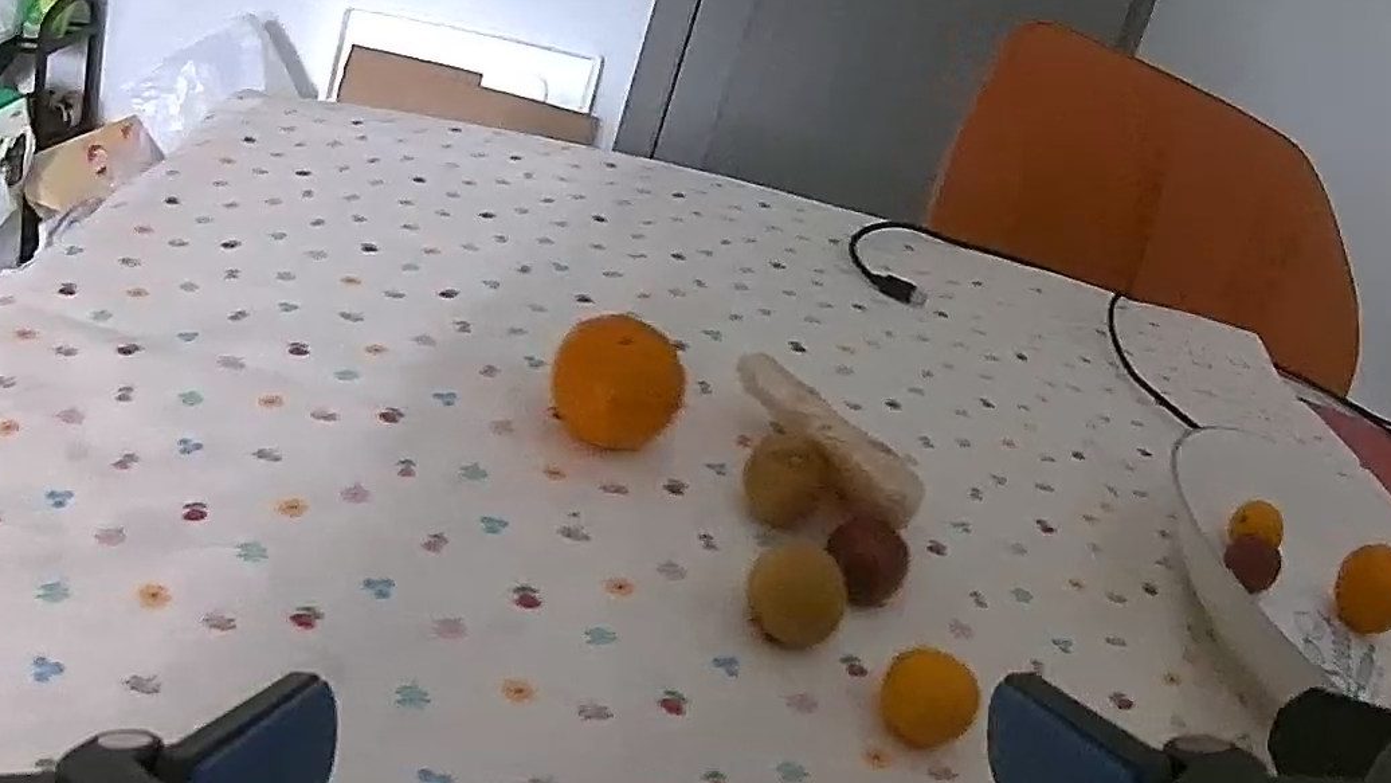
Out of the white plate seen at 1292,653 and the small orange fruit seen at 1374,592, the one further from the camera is the small orange fruit.
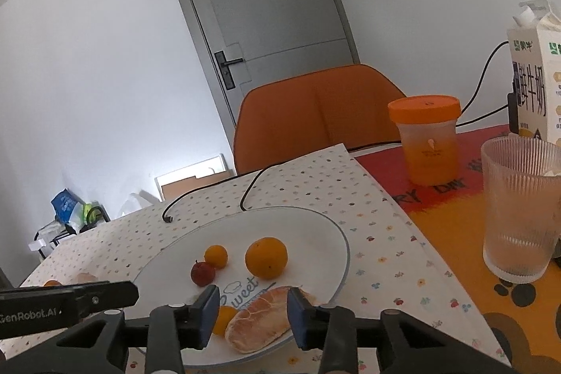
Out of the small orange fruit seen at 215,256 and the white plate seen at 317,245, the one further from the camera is the small orange fruit.
